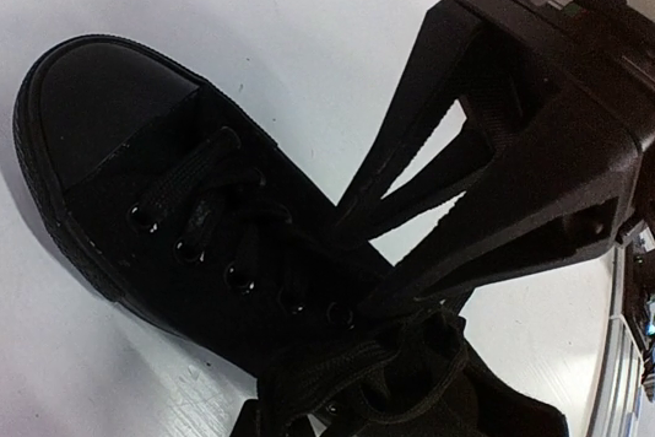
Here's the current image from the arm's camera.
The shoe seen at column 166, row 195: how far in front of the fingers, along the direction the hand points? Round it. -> 0.04 metres from the fingertips.
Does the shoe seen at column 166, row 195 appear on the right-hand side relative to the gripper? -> nope
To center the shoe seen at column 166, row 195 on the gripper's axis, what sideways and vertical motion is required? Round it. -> You'd move 0.03 metres to the left and 0.04 metres up.
